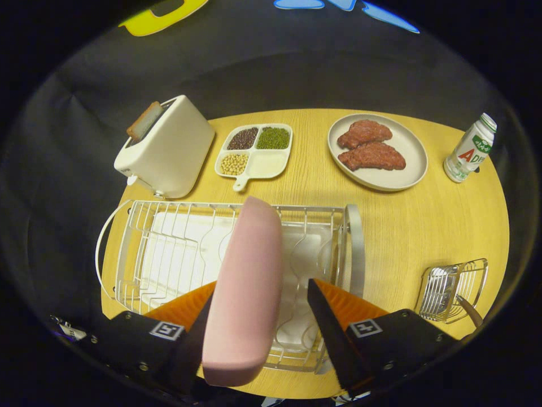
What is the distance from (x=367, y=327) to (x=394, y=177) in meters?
0.293

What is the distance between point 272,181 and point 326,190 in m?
0.094

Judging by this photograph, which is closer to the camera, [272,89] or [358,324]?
[358,324]

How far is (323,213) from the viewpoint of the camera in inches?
10.83

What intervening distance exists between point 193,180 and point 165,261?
0.196 m

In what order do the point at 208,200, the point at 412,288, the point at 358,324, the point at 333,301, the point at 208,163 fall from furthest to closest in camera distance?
the point at 208,163, the point at 208,200, the point at 412,288, the point at 333,301, the point at 358,324

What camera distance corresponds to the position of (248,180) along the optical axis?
33.9 cm

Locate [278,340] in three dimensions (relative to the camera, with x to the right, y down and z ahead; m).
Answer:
(0.012, 0.228, 0.198)

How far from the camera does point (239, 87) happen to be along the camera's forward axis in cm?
39.3

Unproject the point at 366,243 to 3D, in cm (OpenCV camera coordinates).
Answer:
(14.3, 6.8, 24.5)

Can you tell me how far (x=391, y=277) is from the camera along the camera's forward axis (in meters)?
0.212

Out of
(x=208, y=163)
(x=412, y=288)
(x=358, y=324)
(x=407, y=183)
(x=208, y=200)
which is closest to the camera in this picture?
(x=358, y=324)

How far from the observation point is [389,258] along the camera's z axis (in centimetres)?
22.6

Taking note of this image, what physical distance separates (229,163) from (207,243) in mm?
185

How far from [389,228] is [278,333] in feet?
0.813

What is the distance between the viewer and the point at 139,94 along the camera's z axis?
1.204 ft

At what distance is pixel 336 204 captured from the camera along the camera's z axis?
0.923 ft

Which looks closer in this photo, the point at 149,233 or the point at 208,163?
the point at 149,233

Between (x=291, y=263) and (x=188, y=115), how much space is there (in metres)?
0.371

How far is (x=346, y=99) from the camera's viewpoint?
0.389 meters

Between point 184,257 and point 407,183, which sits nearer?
point 407,183

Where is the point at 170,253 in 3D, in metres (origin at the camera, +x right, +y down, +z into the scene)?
(-0.193, 0.108, 0.307)

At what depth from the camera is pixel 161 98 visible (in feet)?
1.326
